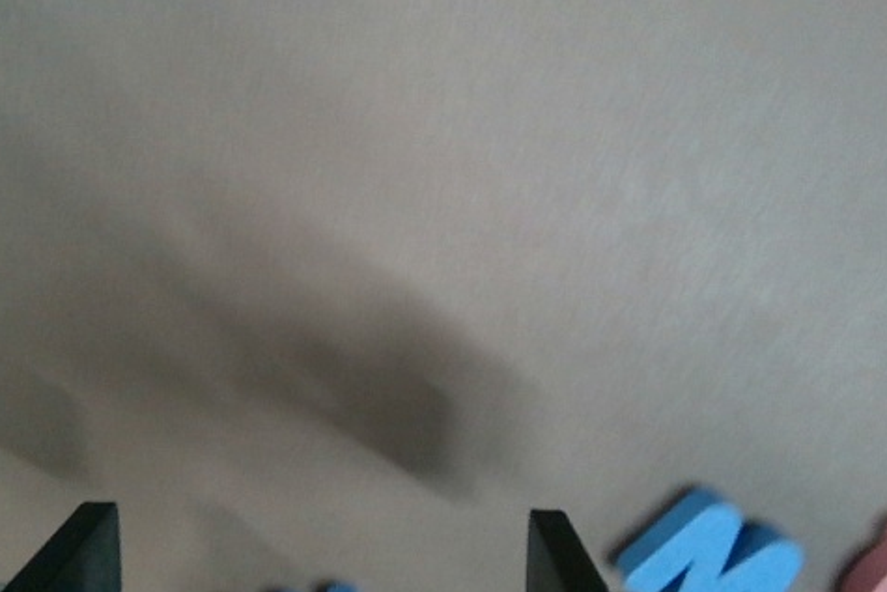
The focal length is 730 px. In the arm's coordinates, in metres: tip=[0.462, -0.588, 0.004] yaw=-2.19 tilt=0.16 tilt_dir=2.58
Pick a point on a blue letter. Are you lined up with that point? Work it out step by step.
Blue letter: pixel (727, 574)
Going straight down, the gripper lands at: (327, 512)
Gap right in the image ≈ 0.097 m
Gap up in the image ≈ -0.016 m
Image right, in the arm's axes = (cos(yaw), sin(yaw)) = (cos(-2.19), sin(-2.19)) = (-0.580, -0.814)
Image up, in the arm's axes = (-sin(yaw), cos(yaw)) = (0.814, -0.580)
Move = gap right × image right + gap up × image up = 0.097 × (-0.580, -0.814) + (-0.016) × (0.814, -0.580) = (-0.069, -0.070) m
New position = tip + move = (0.462, -0.588) + (-0.069, -0.070) = (0.393, -0.658) m
Length of the move = √((-0.069)² + (-0.070)²) = 0.098 m
Lined up (within 0.02 m)? 0.098 ≥ 0.02, so no
